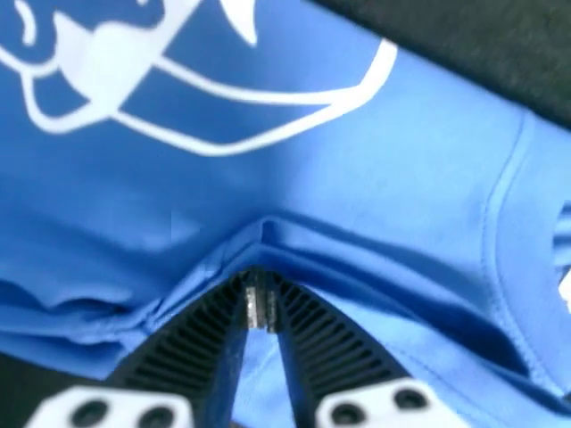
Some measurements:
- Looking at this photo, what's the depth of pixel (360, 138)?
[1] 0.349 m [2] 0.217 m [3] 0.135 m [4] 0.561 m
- 3
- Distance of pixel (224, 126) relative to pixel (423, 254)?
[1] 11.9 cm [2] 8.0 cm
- 2
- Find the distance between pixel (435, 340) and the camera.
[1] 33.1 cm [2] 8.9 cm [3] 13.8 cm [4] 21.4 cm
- 3
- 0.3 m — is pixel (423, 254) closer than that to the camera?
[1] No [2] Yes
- 2
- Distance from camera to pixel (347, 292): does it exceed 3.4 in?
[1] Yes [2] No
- 1
